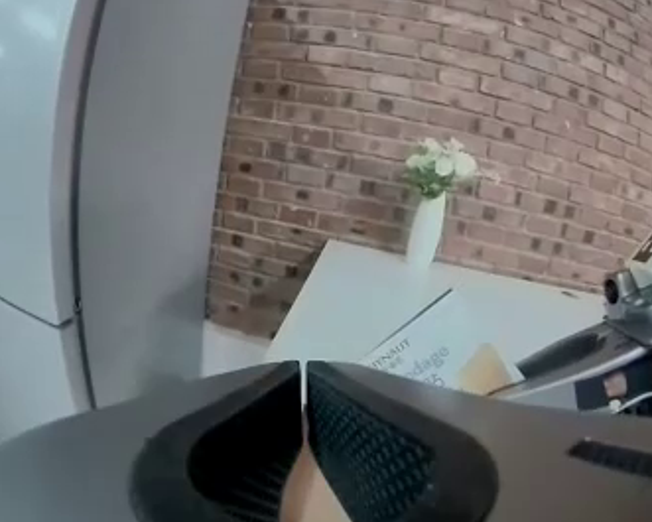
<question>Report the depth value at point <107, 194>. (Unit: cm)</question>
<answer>It's 38.5 cm away.</answer>
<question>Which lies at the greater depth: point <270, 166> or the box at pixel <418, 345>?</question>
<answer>Point <270, 166>, by depth.</answer>
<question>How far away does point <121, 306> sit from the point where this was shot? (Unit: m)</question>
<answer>Roughly 0.489 m from the viewpoint.</answer>
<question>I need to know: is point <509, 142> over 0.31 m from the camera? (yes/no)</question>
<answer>Yes.</answer>
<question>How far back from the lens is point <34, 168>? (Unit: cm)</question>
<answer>The depth is 25.8 cm.</answer>
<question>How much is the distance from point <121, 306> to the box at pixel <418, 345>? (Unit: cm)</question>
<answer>Somewhere around 52.9 cm.</answer>
